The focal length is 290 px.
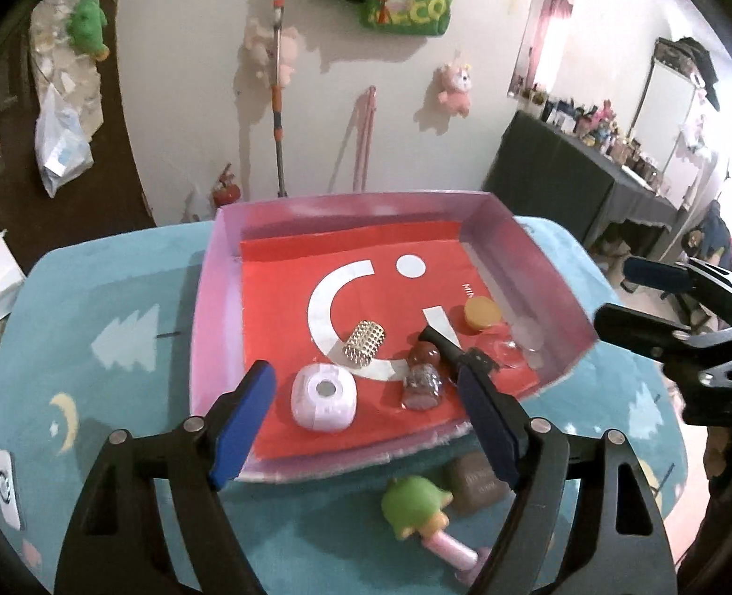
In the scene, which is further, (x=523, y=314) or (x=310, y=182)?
(x=310, y=182)

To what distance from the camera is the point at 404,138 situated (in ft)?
3.87

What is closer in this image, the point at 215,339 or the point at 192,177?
the point at 215,339

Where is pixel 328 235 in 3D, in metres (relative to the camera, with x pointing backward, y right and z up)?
(-0.293, -0.039, 0.064)

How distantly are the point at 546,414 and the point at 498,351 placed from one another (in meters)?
0.08

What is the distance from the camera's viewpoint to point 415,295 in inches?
11.46

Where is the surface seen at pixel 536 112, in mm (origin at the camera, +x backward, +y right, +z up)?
(-1054, 862, 925)

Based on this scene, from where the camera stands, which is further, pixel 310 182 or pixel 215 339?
pixel 310 182

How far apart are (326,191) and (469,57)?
94.5 centimetres

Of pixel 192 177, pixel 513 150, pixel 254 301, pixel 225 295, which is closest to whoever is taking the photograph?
pixel 225 295

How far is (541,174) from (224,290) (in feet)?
4.50

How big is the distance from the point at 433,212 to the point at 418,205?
23mm

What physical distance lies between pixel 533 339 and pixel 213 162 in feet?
4.29

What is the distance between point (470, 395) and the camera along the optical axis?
0.10 metres

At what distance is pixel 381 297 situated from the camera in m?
0.28

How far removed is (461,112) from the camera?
1.02 metres

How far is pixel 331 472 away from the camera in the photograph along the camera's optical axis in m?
0.15

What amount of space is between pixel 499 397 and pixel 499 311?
0.660ft

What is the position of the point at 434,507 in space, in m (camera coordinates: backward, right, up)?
(-0.143, 0.043, -0.132)

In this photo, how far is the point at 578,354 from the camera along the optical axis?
21.8 centimetres

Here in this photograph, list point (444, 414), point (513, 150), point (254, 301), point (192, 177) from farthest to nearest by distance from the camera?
point (513, 150) > point (192, 177) > point (254, 301) > point (444, 414)

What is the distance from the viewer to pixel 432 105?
1.06 meters

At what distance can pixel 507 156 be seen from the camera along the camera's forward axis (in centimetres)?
125.5
